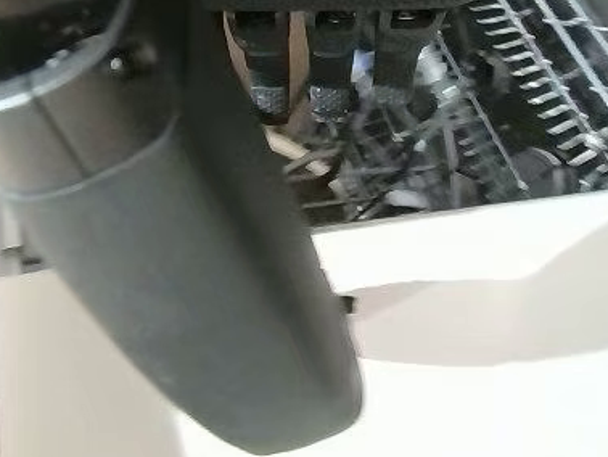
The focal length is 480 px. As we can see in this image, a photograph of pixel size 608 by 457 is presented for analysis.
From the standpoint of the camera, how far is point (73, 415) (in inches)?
4.23

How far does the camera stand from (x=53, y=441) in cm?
10.4

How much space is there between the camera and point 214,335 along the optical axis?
6.0 centimetres

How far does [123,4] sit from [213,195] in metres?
0.020

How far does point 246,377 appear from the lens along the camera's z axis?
0.066 metres

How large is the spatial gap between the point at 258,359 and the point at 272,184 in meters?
0.024

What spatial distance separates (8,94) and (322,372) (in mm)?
54

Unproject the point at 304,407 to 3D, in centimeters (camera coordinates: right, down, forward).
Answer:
(0.0, 2.7, 7.5)

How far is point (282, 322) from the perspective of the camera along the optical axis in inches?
2.49

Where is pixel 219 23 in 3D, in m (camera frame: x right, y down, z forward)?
(-0.012, -0.028, 0.066)

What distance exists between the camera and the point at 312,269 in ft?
0.217

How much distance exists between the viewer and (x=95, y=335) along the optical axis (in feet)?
0.377

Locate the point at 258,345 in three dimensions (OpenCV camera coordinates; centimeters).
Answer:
(-0.6, 1.5, 6.3)

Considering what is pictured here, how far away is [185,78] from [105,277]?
2.3 cm

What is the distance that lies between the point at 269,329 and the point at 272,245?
0.038ft

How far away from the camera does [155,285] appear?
0.054 m

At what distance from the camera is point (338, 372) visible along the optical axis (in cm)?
7.6
